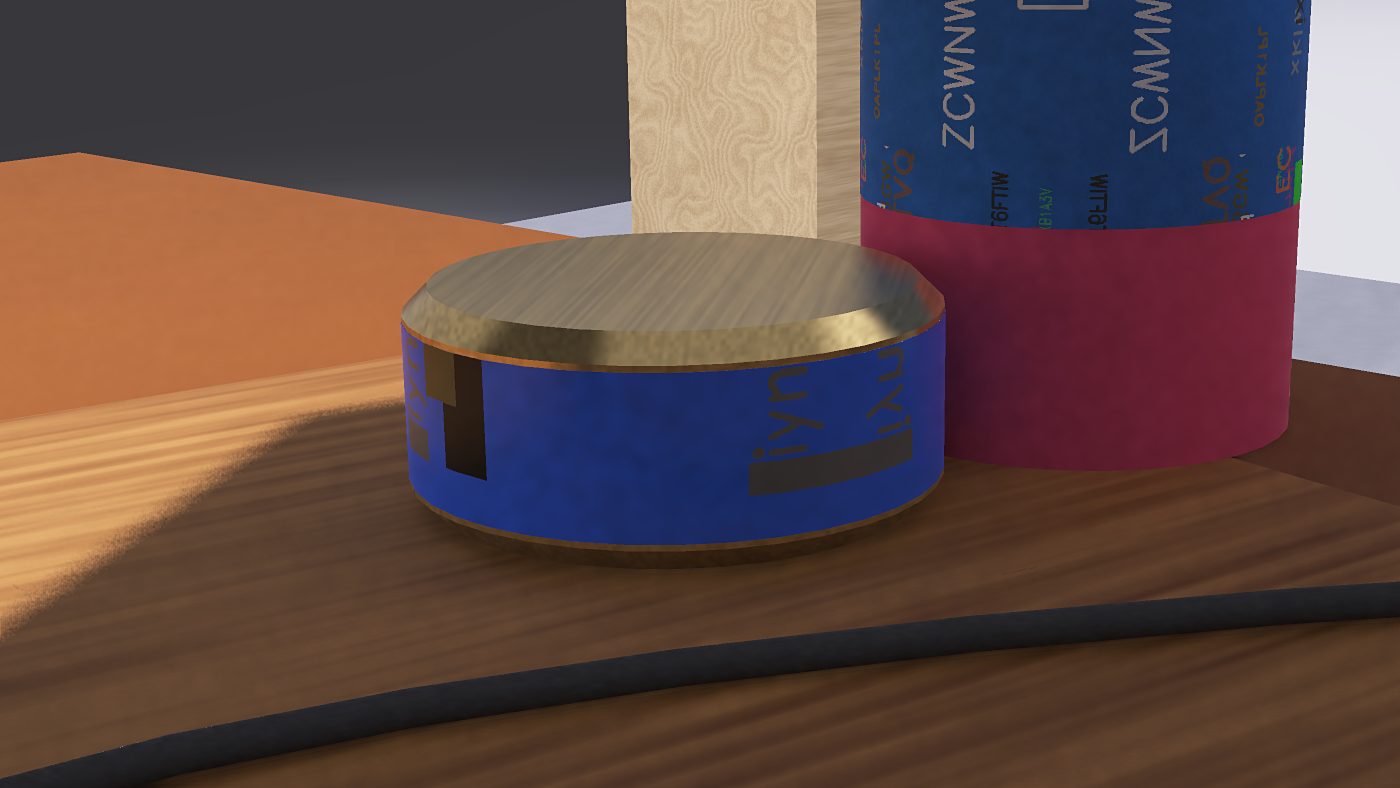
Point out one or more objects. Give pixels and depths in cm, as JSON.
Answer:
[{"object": "can", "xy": [674, 397], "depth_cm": 29.5}]

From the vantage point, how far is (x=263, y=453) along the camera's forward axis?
36.8cm

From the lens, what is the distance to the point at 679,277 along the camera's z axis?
1.093ft

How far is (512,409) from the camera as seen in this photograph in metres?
0.303

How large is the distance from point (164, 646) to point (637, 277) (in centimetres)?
9.6

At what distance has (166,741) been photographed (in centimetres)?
23.9

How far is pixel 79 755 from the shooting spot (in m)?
0.247

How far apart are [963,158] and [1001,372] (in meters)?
0.036

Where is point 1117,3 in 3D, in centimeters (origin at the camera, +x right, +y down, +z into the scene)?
(6.5, -6.0, 33.0)

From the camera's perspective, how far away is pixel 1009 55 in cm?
33.6

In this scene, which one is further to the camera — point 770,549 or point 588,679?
point 770,549

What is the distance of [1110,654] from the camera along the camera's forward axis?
271 millimetres

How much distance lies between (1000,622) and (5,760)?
122mm

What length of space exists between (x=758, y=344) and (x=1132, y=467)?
83 mm

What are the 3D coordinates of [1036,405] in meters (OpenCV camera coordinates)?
(0.055, 0.002, 0.348)

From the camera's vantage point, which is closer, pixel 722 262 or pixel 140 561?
pixel 140 561

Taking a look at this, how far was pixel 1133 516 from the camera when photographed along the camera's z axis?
1.069ft

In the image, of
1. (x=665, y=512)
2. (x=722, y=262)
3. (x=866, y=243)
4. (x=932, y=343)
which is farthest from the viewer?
(x=866, y=243)
